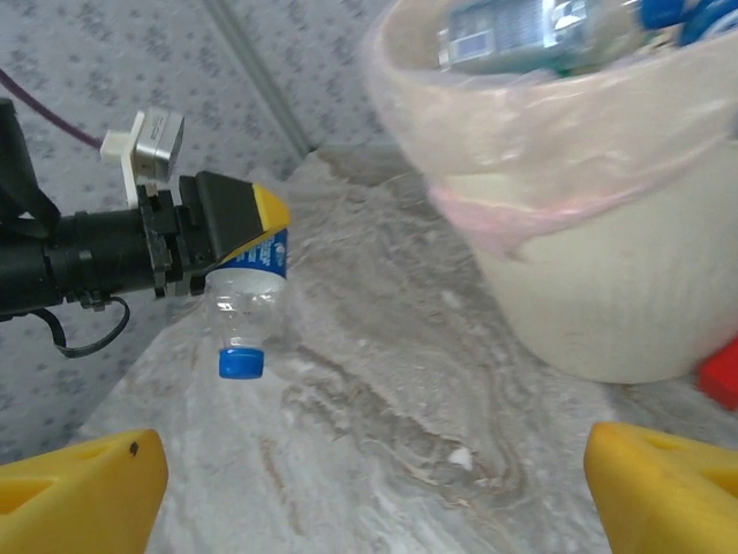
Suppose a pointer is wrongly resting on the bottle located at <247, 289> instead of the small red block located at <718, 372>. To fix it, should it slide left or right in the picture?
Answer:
right
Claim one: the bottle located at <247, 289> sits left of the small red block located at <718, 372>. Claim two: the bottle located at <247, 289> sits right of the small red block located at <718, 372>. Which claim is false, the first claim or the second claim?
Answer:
the second claim
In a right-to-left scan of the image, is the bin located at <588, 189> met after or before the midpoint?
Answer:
before
